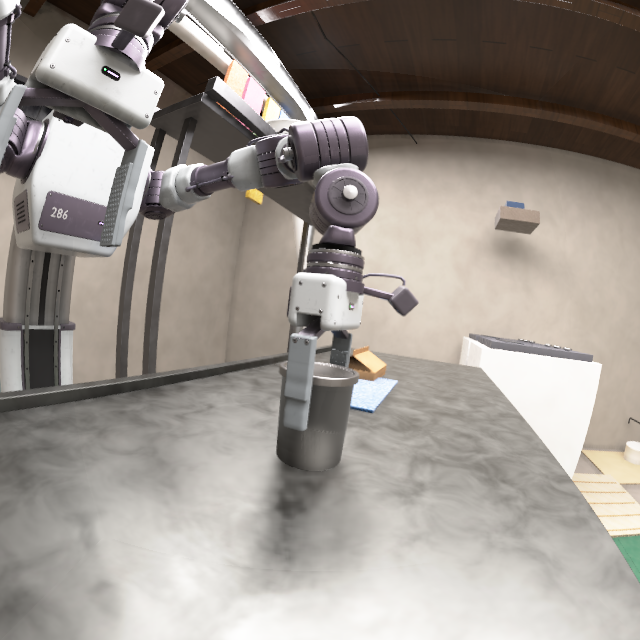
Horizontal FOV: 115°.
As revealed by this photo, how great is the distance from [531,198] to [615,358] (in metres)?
1.817

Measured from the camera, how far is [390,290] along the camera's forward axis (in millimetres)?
3079

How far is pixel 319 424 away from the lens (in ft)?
1.048

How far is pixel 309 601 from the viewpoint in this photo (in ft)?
0.467

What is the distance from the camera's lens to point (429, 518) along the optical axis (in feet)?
0.796

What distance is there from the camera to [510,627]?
0.105 meters

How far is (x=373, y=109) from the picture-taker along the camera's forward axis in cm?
264.2

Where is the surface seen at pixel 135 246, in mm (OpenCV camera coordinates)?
(-679, -271, 1022)

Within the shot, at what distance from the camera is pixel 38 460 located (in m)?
0.203

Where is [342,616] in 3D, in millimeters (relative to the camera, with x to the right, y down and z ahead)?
(13, 175, 131)

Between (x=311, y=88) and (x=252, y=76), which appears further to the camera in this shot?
(x=311, y=88)

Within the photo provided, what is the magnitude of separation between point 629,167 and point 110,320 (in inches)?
212.30

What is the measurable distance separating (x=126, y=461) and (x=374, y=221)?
3.195m

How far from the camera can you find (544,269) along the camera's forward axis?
250.4cm

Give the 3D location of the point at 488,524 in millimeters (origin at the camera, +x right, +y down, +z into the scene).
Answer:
(156, 190, 225)

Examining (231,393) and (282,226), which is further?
(282,226)

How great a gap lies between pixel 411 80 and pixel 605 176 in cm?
230.2

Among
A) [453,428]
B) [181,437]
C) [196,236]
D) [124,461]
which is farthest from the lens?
[196,236]

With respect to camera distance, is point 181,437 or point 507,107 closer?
point 181,437

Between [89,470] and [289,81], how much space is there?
258.6 centimetres

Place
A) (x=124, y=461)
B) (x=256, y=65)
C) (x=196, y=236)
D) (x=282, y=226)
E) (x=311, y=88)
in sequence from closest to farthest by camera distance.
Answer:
(x=124, y=461)
(x=256, y=65)
(x=311, y=88)
(x=196, y=236)
(x=282, y=226)

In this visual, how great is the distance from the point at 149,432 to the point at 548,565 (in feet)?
1.442

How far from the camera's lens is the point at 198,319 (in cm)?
329.0
